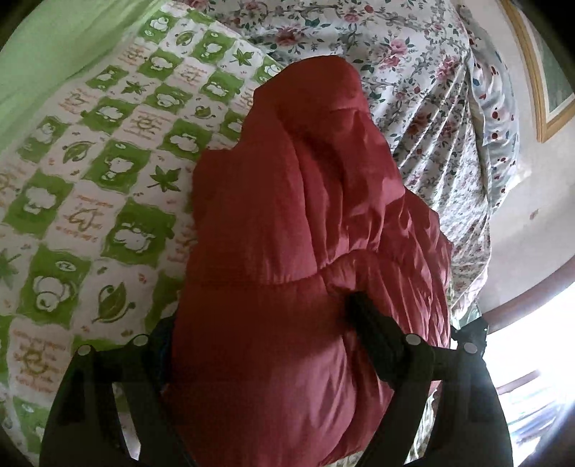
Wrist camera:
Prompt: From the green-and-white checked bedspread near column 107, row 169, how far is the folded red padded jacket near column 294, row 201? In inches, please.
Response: 5.3

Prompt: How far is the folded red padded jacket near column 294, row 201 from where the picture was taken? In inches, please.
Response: 3.7

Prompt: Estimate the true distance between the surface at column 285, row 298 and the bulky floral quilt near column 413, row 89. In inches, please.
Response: 13.8

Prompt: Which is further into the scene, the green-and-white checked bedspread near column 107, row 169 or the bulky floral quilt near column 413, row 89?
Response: bulky floral quilt

